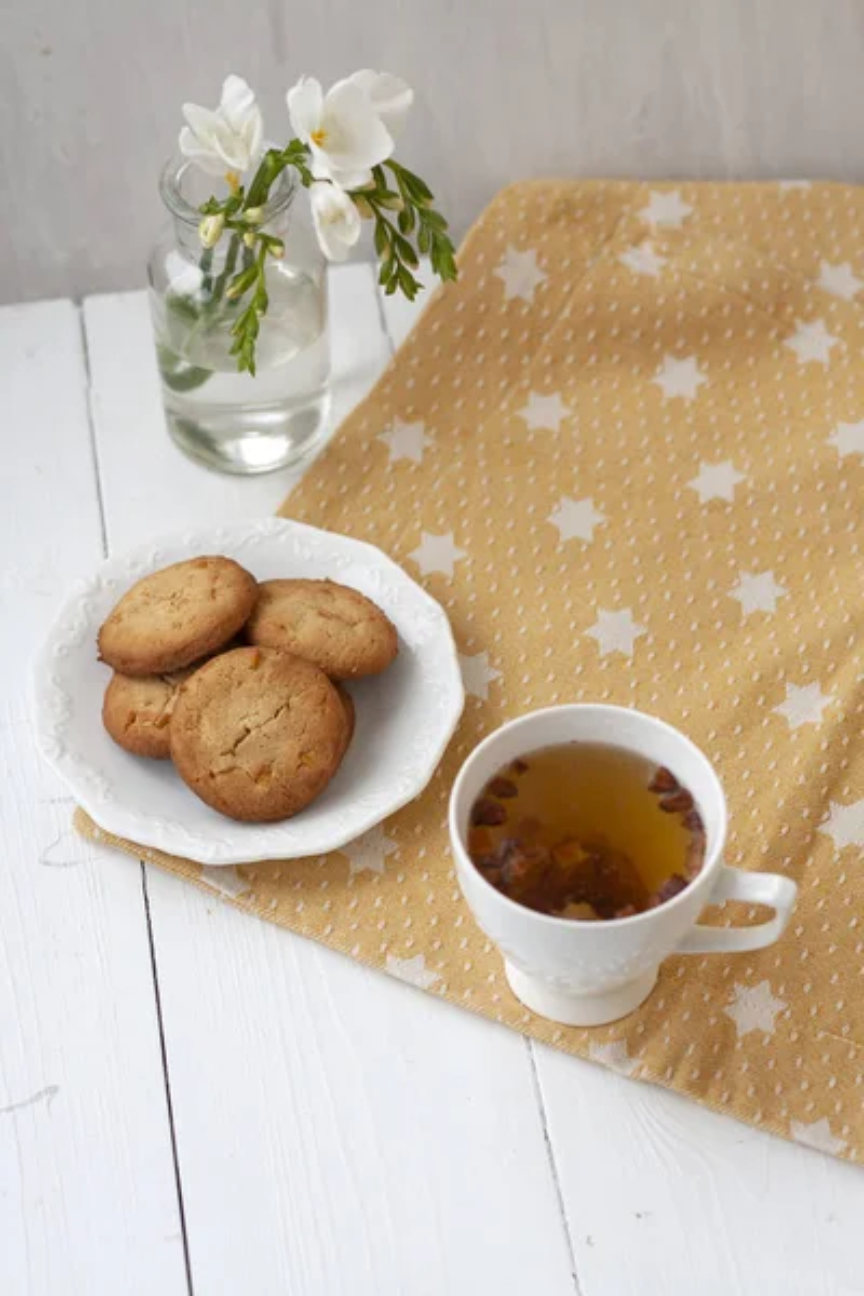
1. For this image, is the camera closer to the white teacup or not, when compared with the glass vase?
yes
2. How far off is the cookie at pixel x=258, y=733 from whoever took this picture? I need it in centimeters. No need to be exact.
97 cm
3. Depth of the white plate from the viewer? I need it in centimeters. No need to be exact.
102 cm
